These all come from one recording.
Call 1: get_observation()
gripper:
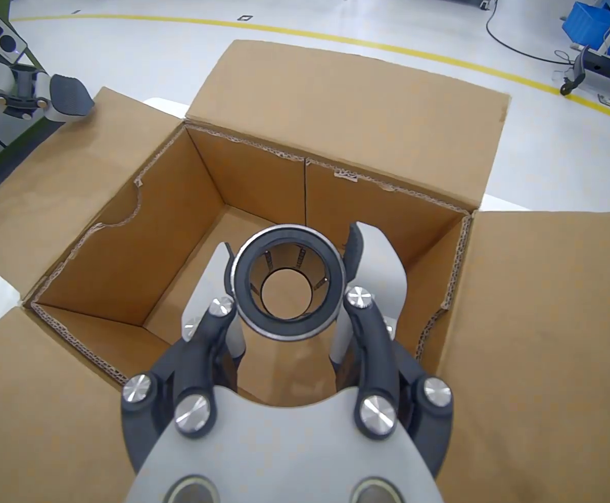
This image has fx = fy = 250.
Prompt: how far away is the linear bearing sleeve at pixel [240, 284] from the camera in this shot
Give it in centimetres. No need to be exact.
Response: 10 centimetres

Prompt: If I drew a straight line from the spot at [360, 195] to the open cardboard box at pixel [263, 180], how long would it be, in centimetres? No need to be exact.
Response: 12 centimetres

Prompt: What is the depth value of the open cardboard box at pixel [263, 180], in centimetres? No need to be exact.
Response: 29 centimetres

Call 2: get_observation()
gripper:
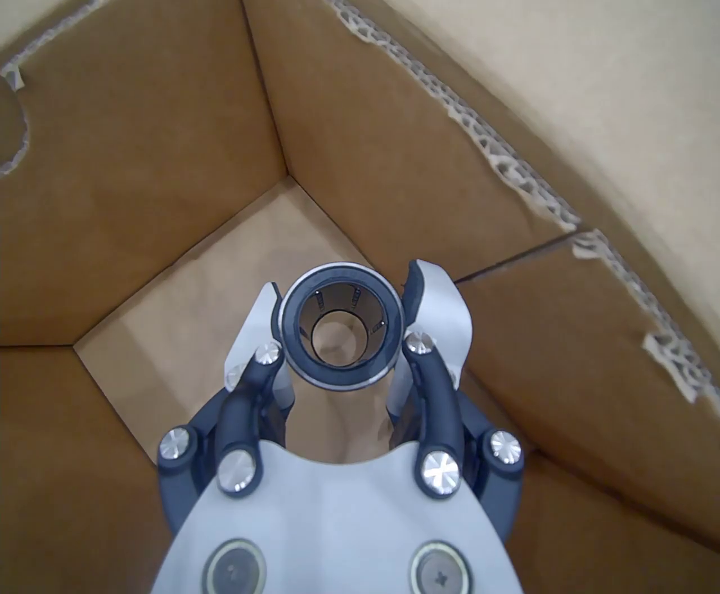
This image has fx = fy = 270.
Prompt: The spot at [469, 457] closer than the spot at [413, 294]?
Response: yep

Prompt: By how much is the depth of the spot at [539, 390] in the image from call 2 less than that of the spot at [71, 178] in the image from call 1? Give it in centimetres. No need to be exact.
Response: 8 centimetres

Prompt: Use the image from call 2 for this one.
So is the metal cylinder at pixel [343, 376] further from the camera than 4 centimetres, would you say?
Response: yep

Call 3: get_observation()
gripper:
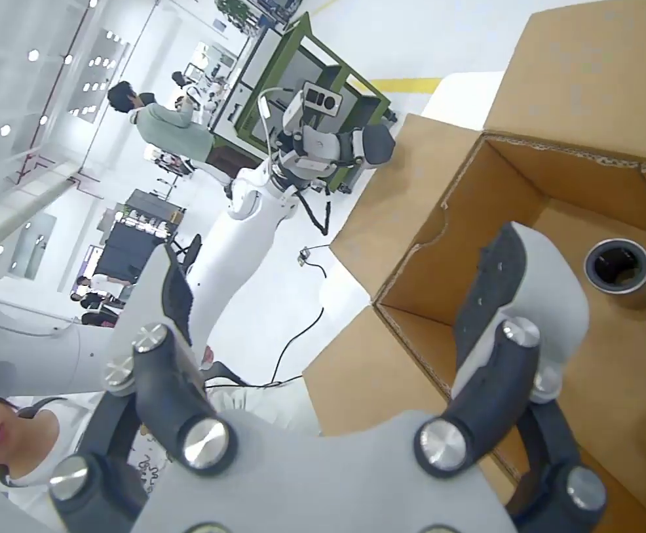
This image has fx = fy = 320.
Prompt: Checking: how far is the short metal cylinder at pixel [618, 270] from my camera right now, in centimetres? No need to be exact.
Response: 28 centimetres

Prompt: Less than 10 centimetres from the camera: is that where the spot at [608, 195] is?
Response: nope

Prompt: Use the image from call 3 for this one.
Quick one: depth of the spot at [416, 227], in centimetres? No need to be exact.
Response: 35 centimetres

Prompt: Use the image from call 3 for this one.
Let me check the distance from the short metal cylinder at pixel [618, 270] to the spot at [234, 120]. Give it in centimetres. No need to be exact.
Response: 191 centimetres

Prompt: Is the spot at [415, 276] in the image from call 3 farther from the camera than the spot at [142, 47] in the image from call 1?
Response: nope

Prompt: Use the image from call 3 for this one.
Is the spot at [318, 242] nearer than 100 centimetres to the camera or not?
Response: nope

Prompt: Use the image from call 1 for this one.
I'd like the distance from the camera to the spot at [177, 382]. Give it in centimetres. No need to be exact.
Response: 7 centimetres

